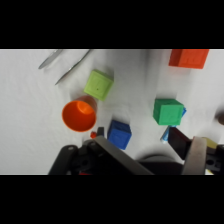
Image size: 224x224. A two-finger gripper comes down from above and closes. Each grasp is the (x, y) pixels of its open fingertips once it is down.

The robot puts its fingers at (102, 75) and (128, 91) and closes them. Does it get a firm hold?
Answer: No

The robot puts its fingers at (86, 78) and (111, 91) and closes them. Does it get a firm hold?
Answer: Yes

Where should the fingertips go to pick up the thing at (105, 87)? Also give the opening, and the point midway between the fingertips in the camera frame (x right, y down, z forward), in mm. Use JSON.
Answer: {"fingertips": [[85, 77], [112, 91]], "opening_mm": 76, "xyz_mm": [-32, -73, 305]}

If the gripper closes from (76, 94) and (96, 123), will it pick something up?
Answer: Yes

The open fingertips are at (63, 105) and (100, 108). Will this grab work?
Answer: Yes

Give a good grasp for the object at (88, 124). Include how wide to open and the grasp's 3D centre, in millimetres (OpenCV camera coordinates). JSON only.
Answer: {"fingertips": [[69, 99], [98, 119]], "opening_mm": 90, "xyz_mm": [-75, -10, 320]}

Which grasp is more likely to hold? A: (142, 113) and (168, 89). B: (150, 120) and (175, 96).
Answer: B

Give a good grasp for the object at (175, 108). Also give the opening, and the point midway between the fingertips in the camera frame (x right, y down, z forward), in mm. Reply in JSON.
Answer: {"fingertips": [[151, 121], [175, 96]], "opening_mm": 88, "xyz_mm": [137, -11, 326]}

